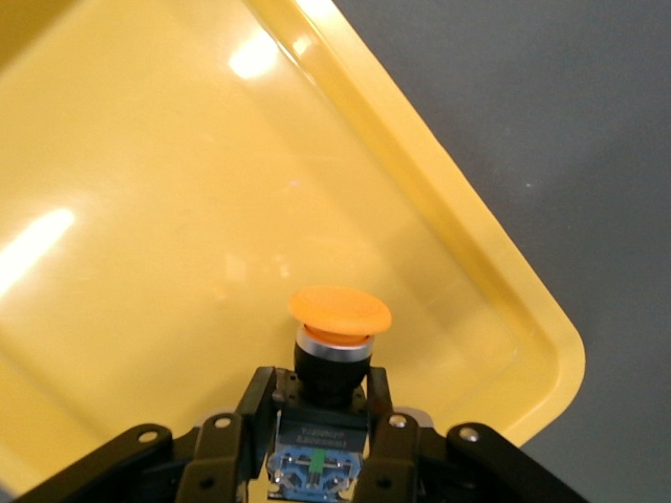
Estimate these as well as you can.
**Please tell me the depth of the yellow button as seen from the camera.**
14.0 centimetres

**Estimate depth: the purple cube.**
Not in frame

